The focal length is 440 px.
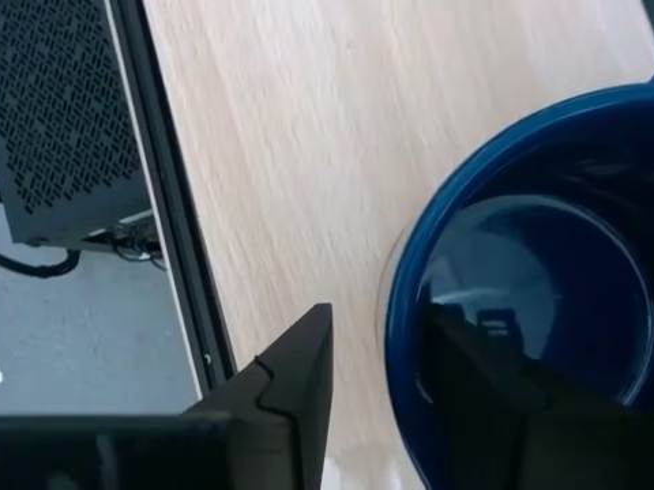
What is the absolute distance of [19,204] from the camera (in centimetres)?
64.9

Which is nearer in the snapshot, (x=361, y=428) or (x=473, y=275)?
(x=473, y=275)

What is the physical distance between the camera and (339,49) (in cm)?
19.0

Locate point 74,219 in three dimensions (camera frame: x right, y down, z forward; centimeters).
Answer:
(-36.3, -3.6, 64.0)

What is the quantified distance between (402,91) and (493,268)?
0.278 feet

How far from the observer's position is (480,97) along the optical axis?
0.18 m

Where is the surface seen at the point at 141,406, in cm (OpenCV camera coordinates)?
(-48.7, 42.3, 115.8)

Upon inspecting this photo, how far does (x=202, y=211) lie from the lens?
18.6cm

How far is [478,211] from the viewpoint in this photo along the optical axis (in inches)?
5.80

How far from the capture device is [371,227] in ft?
0.59

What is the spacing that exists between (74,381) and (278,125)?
49.56 inches

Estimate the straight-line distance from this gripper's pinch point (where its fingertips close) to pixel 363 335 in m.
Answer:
0.07

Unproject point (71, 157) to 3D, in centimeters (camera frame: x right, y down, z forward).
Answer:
(-37.0, -12.7, 64.6)

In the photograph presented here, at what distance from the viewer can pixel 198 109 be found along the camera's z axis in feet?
0.63

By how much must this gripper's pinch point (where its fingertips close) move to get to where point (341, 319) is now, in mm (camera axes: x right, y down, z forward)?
(-7, 10, 70)

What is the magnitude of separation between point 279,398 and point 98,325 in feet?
4.24

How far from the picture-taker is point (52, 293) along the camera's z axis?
47.62 inches

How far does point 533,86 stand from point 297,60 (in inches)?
3.93

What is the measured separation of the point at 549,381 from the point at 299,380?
3.8 cm

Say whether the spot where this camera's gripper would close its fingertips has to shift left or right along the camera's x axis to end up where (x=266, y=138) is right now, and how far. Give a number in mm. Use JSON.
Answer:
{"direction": "left", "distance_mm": 39}

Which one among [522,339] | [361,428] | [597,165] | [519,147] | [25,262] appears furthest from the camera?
[25,262]

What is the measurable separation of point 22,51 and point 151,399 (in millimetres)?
850

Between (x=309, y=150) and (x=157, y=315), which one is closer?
(x=309, y=150)

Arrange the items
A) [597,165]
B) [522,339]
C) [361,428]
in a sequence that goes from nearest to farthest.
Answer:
[597,165] → [522,339] → [361,428]

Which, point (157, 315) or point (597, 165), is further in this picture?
point (157, 315)

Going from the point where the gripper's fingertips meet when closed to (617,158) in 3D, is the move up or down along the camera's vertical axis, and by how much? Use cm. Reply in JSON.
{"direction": "up", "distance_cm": 4.2}

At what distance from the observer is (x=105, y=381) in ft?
3.85
